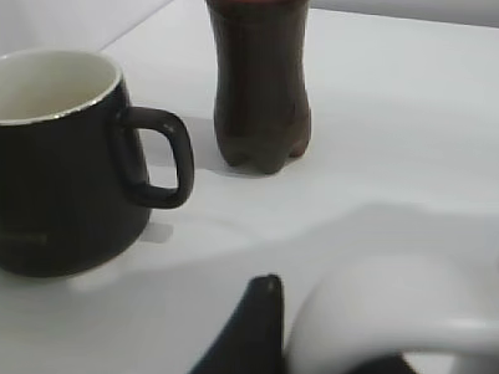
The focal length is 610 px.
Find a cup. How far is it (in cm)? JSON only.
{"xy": [42, 122], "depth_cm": 26.4}
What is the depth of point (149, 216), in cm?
33.5
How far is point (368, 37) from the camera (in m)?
0.561
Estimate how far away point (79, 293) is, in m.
0.295
